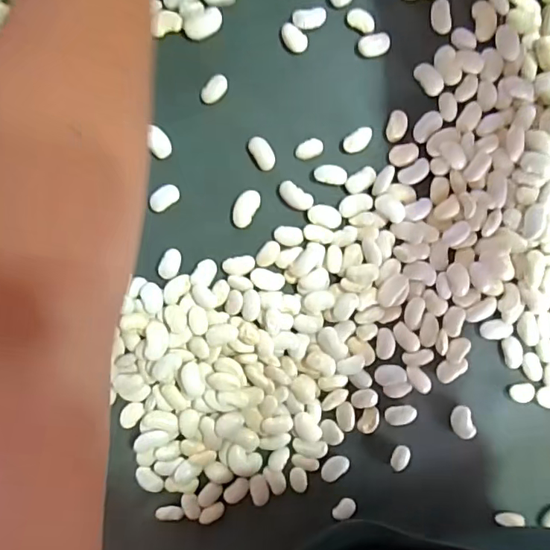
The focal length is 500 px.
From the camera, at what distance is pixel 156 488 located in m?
0.341

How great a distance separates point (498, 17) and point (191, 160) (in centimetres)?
22.0

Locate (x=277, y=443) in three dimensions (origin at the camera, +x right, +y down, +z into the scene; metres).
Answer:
(0.002, 0.114, 0.338)

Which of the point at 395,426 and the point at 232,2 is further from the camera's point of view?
the point at 395,426

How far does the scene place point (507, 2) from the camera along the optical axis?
0.321 meters

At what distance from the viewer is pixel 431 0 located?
32.3cm

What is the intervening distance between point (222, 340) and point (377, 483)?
0.150 metres

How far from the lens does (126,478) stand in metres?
0.339

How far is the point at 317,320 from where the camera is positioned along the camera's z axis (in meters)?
0.337

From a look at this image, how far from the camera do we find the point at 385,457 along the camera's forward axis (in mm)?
349

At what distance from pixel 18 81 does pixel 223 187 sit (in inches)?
6.24

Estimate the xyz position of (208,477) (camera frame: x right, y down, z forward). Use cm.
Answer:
(-4.5, 13.8, 34.2)

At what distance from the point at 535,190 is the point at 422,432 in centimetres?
18.0

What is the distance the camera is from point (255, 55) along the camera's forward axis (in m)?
0.320

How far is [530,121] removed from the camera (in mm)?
325

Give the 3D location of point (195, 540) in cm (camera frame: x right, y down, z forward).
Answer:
(-5.5, 18.5, 35.0)

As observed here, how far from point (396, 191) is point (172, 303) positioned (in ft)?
0.539

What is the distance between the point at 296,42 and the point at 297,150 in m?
0.067

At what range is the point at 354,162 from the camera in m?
0.330
